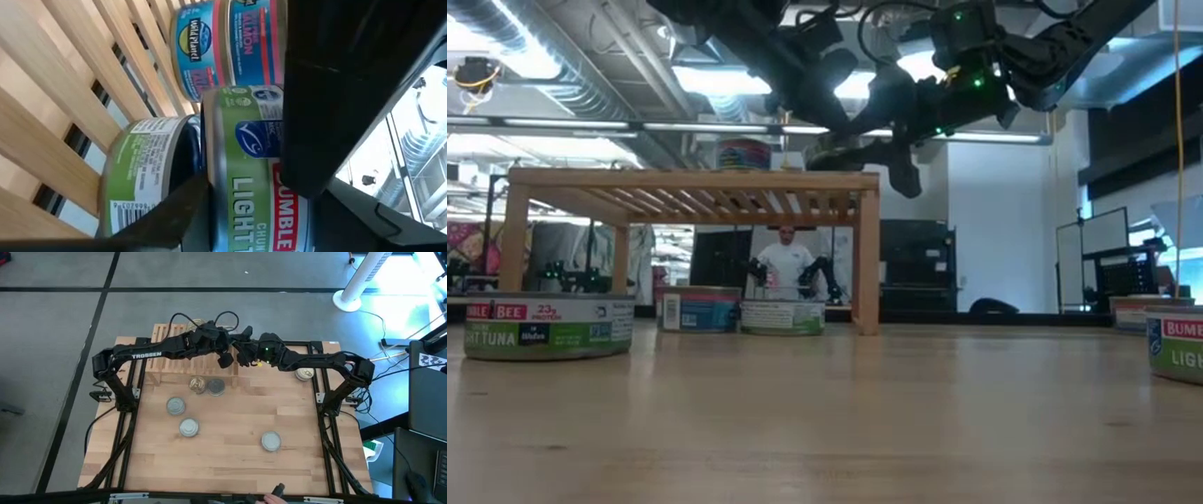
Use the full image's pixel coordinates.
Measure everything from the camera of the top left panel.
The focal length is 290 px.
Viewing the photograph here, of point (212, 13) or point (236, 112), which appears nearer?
point (236, 112)

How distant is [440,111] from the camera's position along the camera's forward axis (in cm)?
267.5

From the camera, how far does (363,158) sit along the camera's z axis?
3.455 meters

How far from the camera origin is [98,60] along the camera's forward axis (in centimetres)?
12.8

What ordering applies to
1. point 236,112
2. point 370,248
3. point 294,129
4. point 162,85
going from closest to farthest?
point 370,248 → point 294,129 → point 236,112 → point 162,85

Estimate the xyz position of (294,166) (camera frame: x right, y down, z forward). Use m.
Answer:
(0.021, 0.012, 0.084)

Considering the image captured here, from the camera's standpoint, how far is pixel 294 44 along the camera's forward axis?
0.076 m

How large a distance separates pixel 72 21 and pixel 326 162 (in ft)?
0.352

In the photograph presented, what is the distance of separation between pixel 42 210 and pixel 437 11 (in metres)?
0.126

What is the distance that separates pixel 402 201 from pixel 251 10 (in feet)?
11.902

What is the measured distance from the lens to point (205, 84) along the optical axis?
21.1 cm

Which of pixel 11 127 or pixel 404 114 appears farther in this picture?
pixel 404 114

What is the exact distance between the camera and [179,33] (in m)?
0.206

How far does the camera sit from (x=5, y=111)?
0.285 ft

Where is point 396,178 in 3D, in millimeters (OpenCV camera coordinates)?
(1949, 585, 3184)

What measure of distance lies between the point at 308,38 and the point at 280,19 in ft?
0.416

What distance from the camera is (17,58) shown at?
3.60 inches
